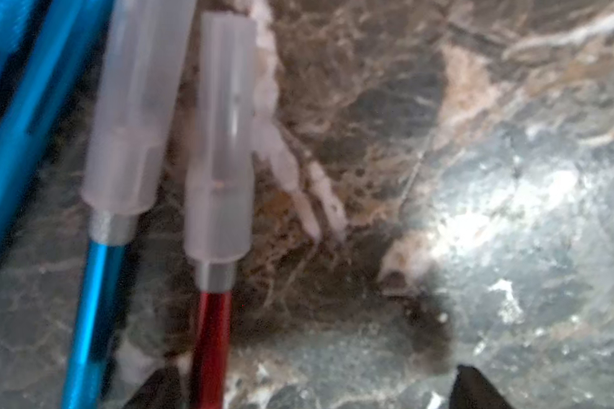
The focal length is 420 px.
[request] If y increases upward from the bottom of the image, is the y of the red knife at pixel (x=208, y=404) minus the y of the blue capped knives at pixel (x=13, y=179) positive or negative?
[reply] negative
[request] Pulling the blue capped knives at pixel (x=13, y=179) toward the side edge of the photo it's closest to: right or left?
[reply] left
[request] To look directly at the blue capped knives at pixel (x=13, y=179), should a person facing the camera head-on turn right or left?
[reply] right
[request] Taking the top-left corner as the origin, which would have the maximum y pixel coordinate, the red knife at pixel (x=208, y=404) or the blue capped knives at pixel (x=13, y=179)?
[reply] the red knife
